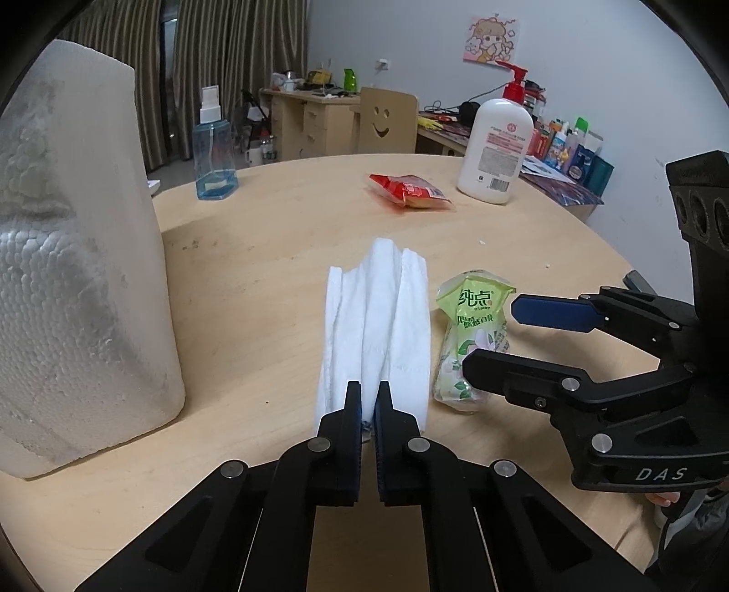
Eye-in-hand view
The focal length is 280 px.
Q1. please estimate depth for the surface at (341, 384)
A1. 12.3 cm.

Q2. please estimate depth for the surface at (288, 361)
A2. 14.2 cm.

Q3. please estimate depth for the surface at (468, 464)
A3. 7.2 cm.

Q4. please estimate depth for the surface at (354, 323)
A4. 14.3 cm.

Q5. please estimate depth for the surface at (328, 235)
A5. 22.2 cm.

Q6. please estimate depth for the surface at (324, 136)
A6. 129.0 cm.

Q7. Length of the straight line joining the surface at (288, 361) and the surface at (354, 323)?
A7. 4.0 cm.

